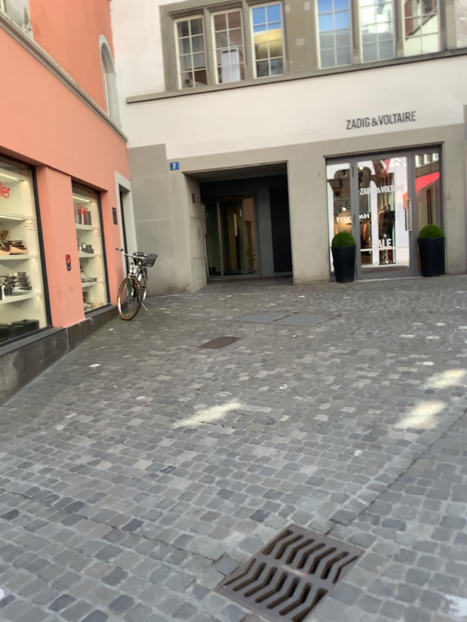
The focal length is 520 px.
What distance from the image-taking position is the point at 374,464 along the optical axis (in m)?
2.83

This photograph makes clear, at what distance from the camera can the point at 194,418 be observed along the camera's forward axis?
379 centimetres

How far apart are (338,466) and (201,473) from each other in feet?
2.51

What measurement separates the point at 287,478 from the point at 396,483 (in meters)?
0.56

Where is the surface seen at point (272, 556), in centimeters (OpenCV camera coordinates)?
(16, 105, 218)

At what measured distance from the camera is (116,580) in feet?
6.84

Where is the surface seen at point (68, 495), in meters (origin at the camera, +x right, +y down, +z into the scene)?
(-0.91, 1.02, 2.83)

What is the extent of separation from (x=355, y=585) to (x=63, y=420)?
8.91 feet

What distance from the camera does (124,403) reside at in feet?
13.9

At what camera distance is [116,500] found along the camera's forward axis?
2732mm

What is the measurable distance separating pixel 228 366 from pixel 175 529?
258cm

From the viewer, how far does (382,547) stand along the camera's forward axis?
2.15m

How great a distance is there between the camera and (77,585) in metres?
2.08

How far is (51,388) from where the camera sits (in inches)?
188

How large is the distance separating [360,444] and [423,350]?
210 cm

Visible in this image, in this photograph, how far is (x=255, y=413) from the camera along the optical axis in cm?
376

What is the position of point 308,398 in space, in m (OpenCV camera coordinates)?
(0.57, 0.68, 3.93)
